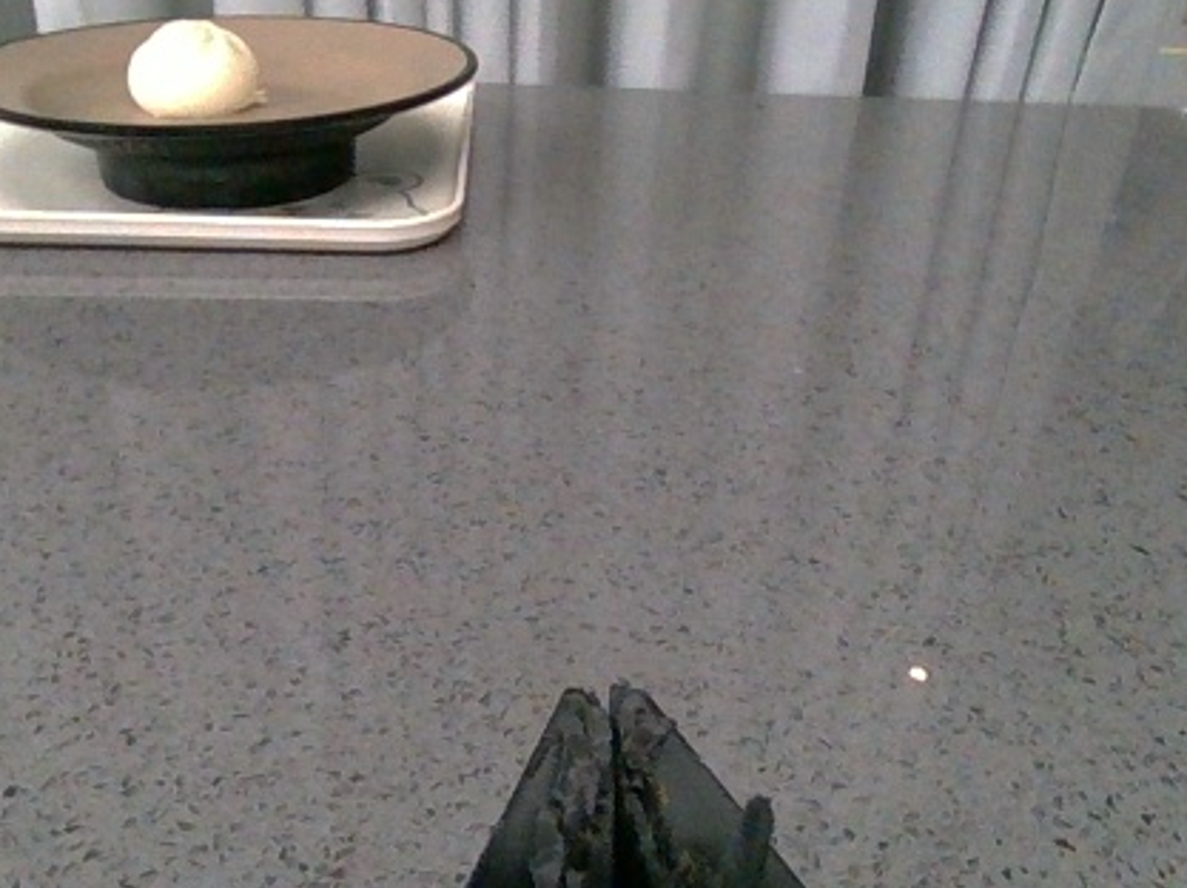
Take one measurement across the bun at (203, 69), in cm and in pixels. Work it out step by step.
Real size ≈ 5.4 cm
Edges: (129, 69), (257, 69)
Size in the image = 257 - 129 = 128 px
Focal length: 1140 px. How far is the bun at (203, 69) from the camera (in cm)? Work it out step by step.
Distance = focal length × real size / size in the image = 1140 × 5.4 / 128 = 48.1 cm
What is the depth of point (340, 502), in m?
0.288
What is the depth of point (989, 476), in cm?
30.4
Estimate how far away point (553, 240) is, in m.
0.456
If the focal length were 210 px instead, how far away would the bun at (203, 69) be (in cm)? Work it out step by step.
Distance = focal length × real size / size in the image = 210 × 5.4 / 128 = 8.9 cm
